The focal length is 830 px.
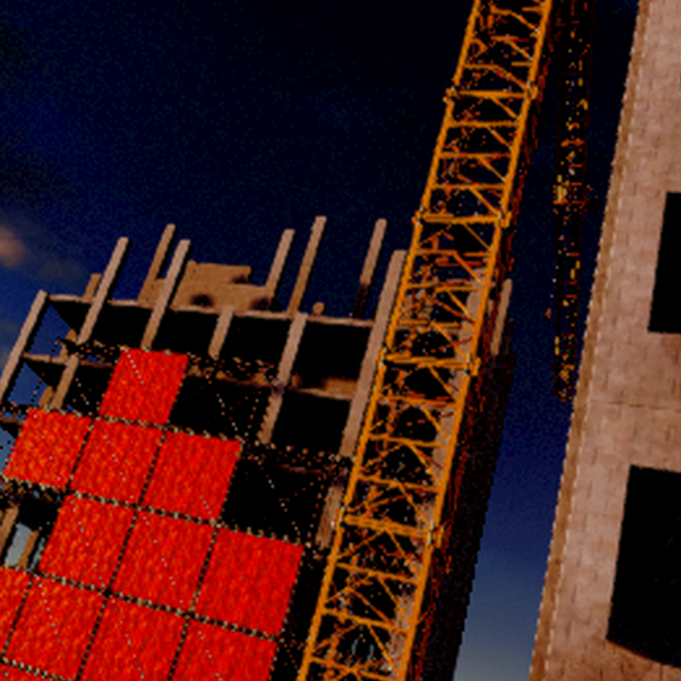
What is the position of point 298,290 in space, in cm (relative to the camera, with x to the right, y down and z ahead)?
(-302, -291, 5302)

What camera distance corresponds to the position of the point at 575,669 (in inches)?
370

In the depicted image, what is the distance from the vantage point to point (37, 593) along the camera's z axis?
114 feet

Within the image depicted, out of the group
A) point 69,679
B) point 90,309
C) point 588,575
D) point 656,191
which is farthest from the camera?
point 90,309

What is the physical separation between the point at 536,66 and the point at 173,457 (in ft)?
69.1

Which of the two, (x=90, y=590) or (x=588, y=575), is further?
(x=90, y=590)

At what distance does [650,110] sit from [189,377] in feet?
101

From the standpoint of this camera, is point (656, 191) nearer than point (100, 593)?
Yes

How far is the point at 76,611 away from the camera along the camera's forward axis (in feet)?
112

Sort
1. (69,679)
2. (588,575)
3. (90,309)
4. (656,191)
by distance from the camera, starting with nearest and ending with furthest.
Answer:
(588,575)
(656,191)
(69,679)
(90,309)

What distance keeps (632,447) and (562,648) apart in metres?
2.54

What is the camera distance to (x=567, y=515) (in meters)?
10.5

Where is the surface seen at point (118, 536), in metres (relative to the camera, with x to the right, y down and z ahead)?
(-9.98, 8.80, 35.53)

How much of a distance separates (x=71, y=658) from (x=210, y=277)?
93.5 feet

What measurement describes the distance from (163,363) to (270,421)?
5956 millimetres

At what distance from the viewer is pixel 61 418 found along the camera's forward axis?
129 feet

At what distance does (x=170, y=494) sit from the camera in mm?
36133

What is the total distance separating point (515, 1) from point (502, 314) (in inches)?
796

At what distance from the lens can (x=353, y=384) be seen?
44307 mm

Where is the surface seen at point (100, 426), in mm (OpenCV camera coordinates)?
(-11724, 4226, 38743)

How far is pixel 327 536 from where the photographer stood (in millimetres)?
35862

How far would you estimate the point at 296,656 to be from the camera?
3341cm
